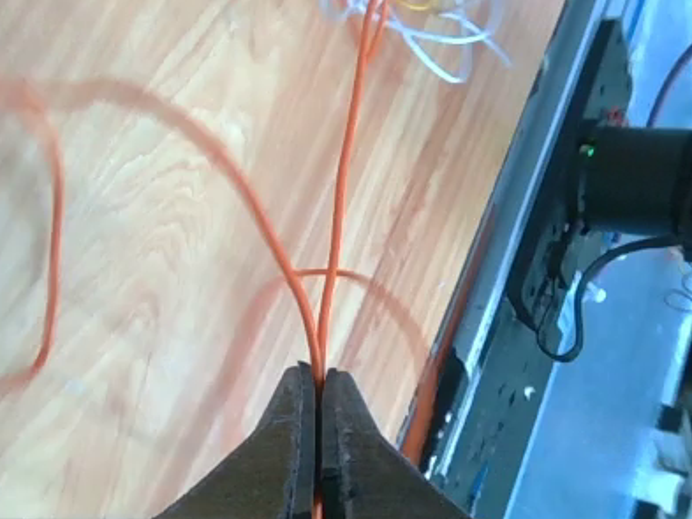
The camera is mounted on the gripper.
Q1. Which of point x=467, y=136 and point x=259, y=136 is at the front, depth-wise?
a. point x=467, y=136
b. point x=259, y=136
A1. b.

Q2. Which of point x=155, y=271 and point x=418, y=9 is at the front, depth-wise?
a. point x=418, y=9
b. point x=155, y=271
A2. b.

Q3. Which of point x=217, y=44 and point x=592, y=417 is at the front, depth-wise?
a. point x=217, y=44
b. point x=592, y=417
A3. a.

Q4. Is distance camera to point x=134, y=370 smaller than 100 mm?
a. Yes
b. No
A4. b.

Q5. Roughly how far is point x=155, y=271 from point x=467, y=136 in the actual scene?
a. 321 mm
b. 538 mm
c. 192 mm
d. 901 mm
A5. c.

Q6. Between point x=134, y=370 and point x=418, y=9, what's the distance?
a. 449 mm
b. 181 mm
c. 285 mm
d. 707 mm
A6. b.

